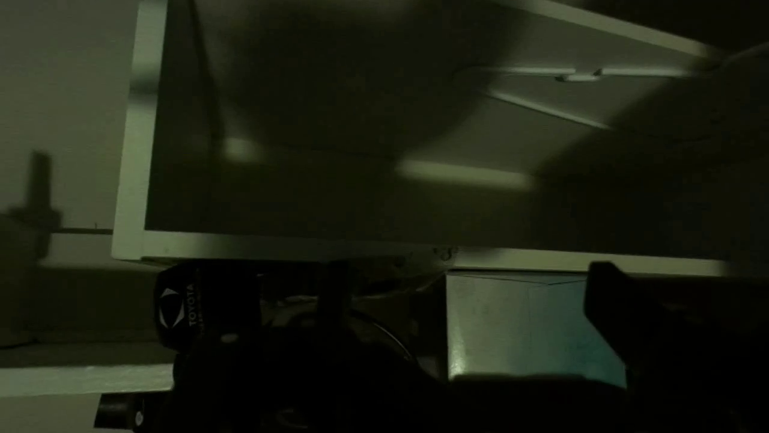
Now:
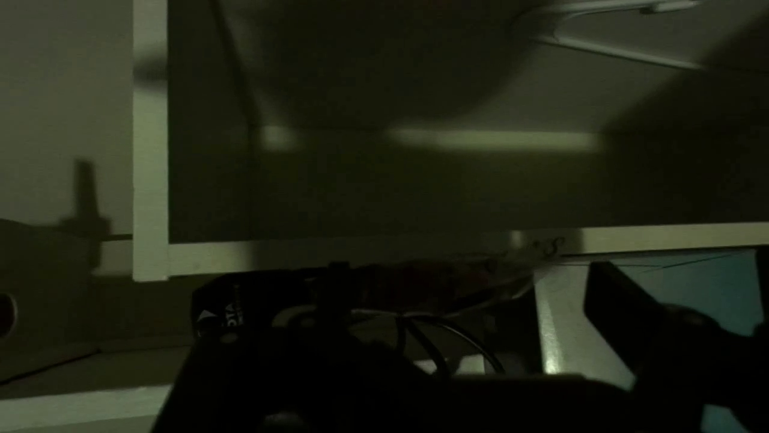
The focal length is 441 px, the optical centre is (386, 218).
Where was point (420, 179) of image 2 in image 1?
[369, 201]
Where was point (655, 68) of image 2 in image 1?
[573, 124]
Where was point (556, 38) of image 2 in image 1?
[489, 91]
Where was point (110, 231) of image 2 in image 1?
[60, 223]
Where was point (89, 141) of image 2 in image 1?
[49, 134]
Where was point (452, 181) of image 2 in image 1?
[398, 206]
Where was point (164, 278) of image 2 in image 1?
[138, 258]
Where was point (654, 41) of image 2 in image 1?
[569, 103]
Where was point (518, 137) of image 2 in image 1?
[461, 171]
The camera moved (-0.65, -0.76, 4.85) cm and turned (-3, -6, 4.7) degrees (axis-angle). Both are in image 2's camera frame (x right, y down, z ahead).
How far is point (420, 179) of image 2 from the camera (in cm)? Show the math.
Same point in image 1: (369, 201)
Lens distortion: small
Corrected for the turn = (369, 201) rotated by (3, 6, -4.7) degrees = (413, 177)
Parallax in x = 413 - 420 = -7 px, too small to triangulate
Depth ≈ 61.0 cm
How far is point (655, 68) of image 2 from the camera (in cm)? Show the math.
Same point in image 1: (573, 124)
Lens distortion: small
Corrected for the turn = (573, 124) rotated by (3, 6, -4.7) degrees = (623, 76)
Parallax in x = 623 - 655 = -32 px
Pixels from centre = 623 - 386 = 237 px
Depth = (focal length * move right - pixels from centre * move ahead) / parallax = (441 * (-0.65) - 237 * 4.85) / (-32) = (-286.65 - 1149.45) / (-32) = -1436.1 / (-32) = 44.9 cm
